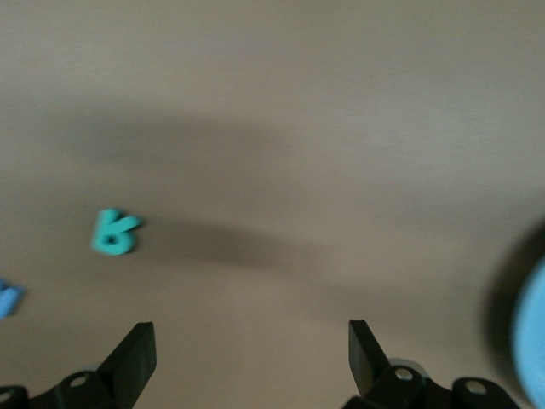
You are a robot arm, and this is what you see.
Q: Can I get the width of the teal letter seen at (112, 240)?
A: around 2.9 centimeters
Q: Camera distance of the teal letter seen at (112, 240)?
A: around 25.5 centimeters
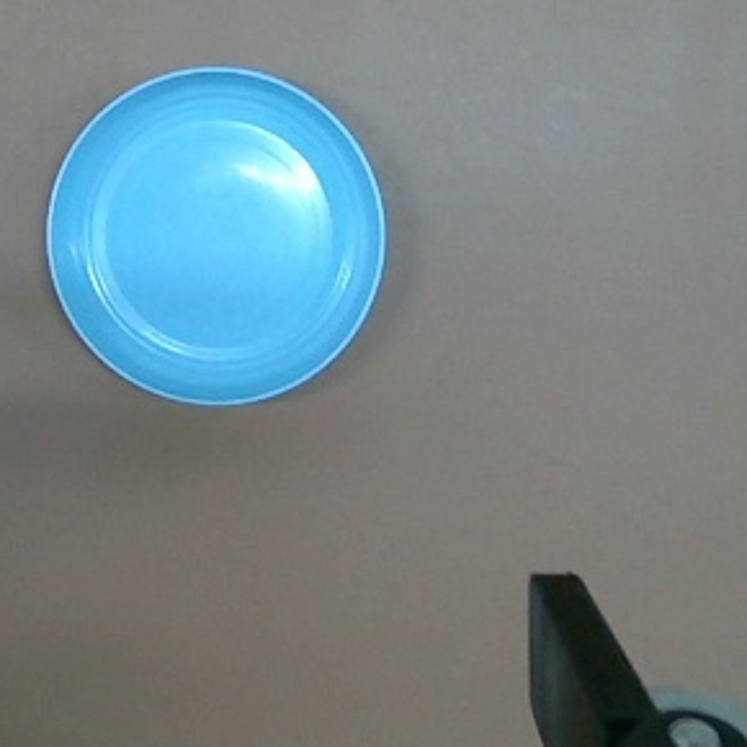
Q: Can I get the width of the blue plate seen at (215, 217)?
A: around 19.7 centimeters
Q: Camera distance of the blue plate seen at (215, 217)?
A: around 59.9 centimeters
